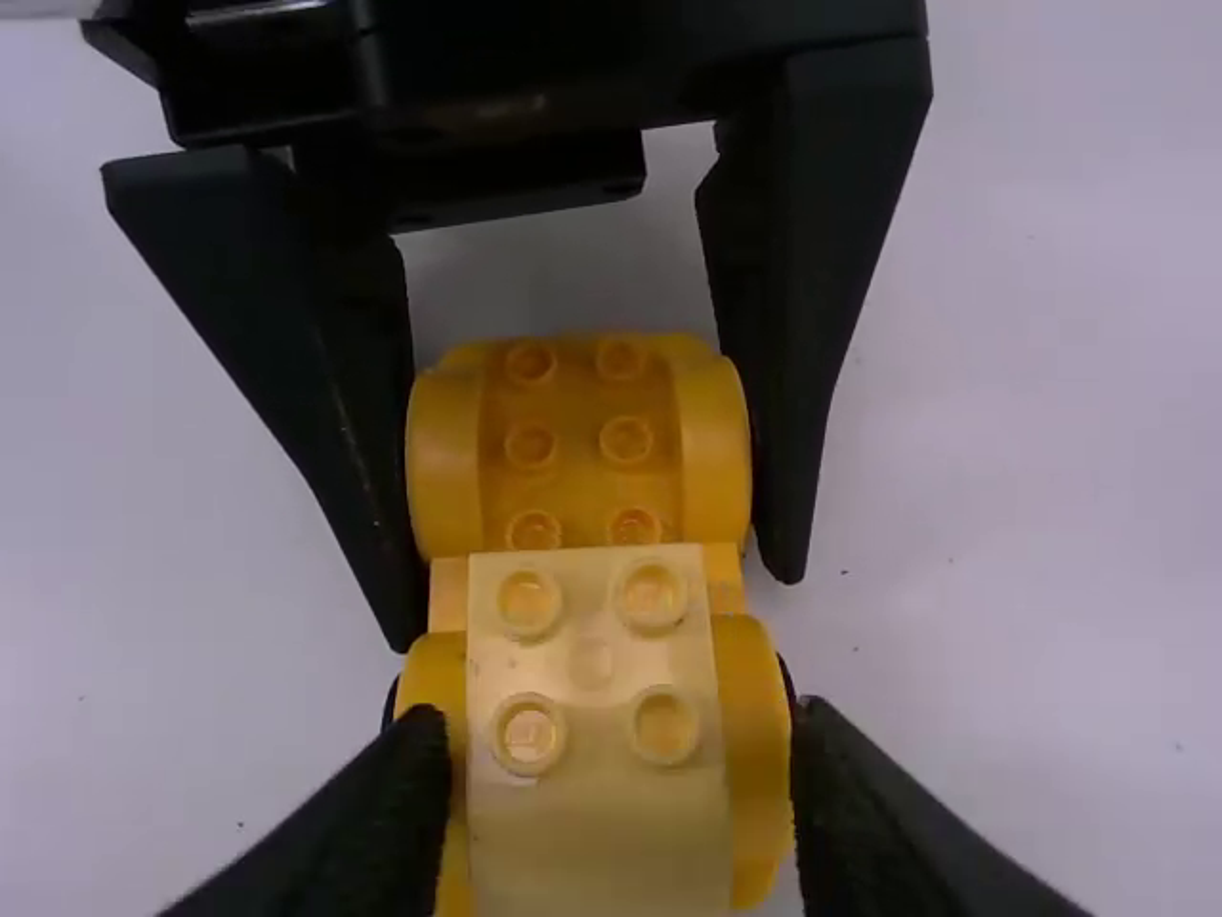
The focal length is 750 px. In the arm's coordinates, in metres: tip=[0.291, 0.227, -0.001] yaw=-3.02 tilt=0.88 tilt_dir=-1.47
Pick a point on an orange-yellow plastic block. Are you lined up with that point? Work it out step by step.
Orange-yellow plastic block: pixel (554, 444)
Where the gripper would land if it went straight down: (618, 741)
Gap right in the image ~ -0.009 m
Gap up in the image ~ 0.042 m
Image right, in the arm's axes = (cos(yaw), sin(yaw)) = (cos(-3.02), sin(-3.02)) = (-0.993, -0.121)
Image up, in the arm's axes = (-sin(yaw), cos(yaw)) = (0.121, -0.993)
Move = gap right * image right + gap up * image up = -0.009 * (-0.993, -0.121) + 0.042 * (0.121, -0.993) = (0.014, -0.041) m
New position = tip + move = (0.291, 0.227) + (0.014, -0.041) = (0.305, 0.186) m
Length of the move = sqrt(0.014**2 + (-0.041)**2) = 0.043 m
Lined up (within 0.02 m)? 0.043 >= 0.02, so no
